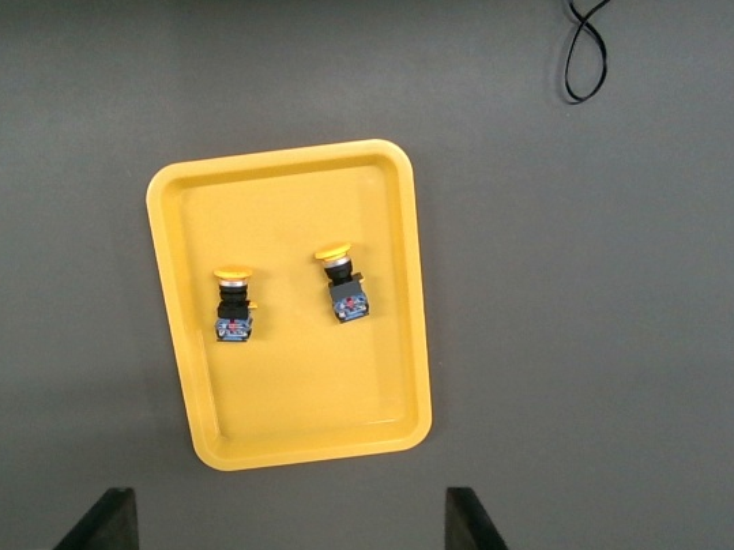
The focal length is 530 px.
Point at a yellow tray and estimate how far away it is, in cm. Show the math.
Pixel: (319, 387)
Endpoints: (275, 151), (312, 459)
Size in pixels = sqrt((312 - 275)**2 + (459 - 151)**2) = 310 px
True size ~ 33.6 cm
Distance from the camera = focal length * true size / size in pixels = 530 * 33.6 / 310 = 57.4 cm
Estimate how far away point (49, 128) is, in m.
0.534
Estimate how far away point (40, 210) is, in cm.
55.3
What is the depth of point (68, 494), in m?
0.631
